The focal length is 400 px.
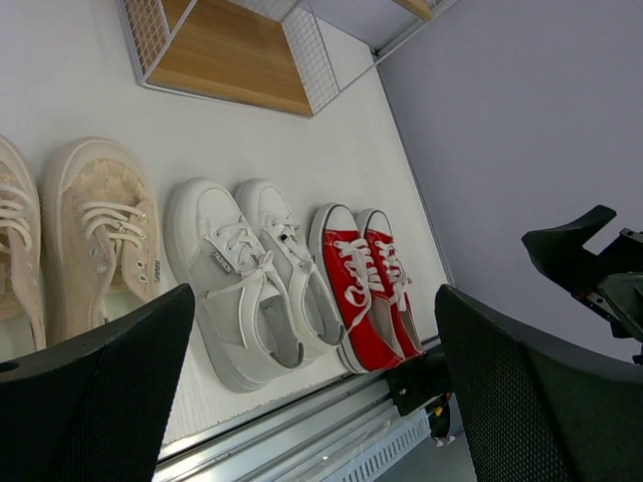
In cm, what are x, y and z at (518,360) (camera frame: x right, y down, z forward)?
(4.4, 2.6, 8.7)

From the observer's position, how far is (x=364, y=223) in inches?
24.57

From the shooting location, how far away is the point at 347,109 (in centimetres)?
79.7

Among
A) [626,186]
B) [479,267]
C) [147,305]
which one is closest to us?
[147,305]

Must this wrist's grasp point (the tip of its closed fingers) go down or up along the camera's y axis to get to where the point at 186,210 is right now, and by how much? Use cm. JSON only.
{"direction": "up", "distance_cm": 5.3}

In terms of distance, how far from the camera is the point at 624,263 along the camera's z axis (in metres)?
0.40

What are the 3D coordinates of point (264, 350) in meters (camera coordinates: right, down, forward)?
(-0.056, 0.104, 0.381)

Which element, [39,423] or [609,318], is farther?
[609,318]

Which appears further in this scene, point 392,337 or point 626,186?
point 626,186

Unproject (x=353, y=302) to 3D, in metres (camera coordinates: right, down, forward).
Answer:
(0.042, 0.081, 0.537)

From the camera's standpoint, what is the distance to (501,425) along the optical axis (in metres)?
0.10

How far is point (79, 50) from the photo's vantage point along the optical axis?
430mm

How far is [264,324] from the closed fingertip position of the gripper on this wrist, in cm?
27.9

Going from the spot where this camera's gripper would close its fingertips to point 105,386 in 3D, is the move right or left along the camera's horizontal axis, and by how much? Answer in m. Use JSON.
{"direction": "left", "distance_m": 0.045}

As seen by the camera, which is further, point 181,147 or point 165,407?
point 181,147

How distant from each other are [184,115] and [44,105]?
0.505ft

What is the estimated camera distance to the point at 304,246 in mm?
476

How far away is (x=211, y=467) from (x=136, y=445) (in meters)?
0.33

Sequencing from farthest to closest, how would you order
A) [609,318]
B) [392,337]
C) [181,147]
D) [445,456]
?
1. [445,456]
2. [392,337]
3. [181,147]
4. [609,318]

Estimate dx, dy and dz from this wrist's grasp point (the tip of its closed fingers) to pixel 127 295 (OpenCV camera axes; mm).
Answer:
(-163, 27, 185)

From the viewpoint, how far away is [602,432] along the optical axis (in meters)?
0.06

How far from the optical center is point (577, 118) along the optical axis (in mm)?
766

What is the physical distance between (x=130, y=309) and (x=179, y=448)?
0.14 meters

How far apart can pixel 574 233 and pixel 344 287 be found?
0.28 metres

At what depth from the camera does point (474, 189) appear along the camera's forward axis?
0.91 metres

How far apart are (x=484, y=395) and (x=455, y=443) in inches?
26.54

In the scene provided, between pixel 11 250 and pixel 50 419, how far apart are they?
24.9 cm
